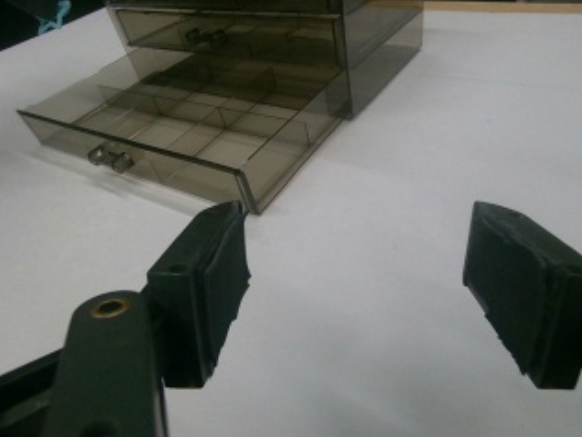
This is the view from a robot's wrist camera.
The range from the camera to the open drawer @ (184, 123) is 32 centimetres.
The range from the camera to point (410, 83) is 30 centimetres.
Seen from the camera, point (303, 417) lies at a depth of 14 centimetres.
